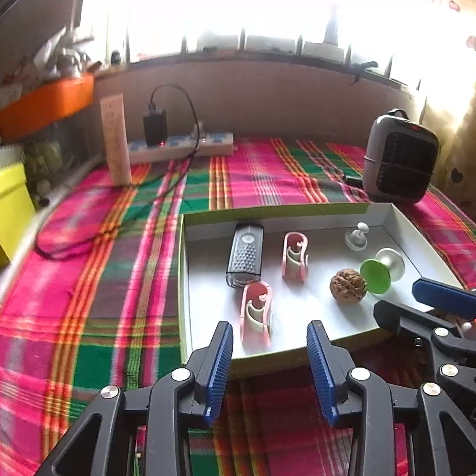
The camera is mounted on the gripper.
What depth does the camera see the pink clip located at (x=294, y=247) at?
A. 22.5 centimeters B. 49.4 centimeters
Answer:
A
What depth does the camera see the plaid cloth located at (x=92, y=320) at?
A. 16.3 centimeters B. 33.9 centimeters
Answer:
A
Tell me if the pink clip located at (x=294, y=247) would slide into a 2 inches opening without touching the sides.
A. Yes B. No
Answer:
A
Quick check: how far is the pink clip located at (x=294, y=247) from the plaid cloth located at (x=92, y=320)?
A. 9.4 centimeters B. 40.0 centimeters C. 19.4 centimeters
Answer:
C
